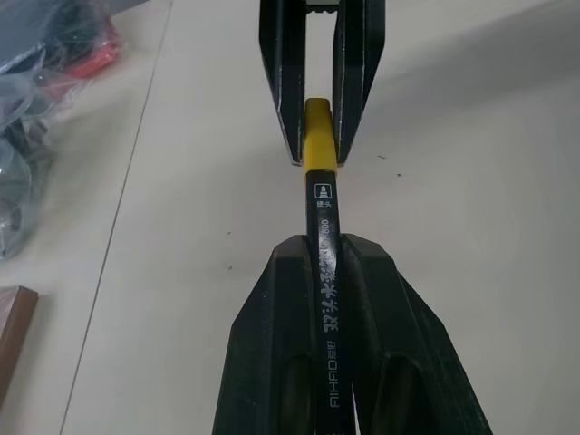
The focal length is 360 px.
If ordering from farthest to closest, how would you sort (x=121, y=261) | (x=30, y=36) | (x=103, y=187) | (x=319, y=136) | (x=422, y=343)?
(x=30, y=36), (x=103, y=187), (x=121, y=261), (x=319, y=136), (x=422, y=343)

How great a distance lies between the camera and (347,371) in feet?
0.243

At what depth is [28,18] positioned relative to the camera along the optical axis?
1.481 ft

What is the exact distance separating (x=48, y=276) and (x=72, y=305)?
45mm

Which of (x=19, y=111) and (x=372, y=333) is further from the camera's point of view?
(x=19, y=111)

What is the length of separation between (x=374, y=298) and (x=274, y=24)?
0.094 meters

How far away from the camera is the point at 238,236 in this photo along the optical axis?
0.238m

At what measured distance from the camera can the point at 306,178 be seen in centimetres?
10.8

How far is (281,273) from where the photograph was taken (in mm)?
74

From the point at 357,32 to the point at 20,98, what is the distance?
365 millimetres

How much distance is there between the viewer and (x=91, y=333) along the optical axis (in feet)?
0.766

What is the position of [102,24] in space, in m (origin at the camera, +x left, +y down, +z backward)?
(0.245, -0.255, -0.464)

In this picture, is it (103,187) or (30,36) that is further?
(30,36)

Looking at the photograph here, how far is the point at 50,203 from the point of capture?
1.074ft

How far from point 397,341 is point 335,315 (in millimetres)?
21

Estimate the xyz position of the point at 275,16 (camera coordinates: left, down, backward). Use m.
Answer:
(0.004, -0.065, -0.114)

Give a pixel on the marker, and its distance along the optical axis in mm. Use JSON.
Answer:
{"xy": [327, 272], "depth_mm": 86}

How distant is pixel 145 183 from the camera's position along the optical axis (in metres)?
0.304
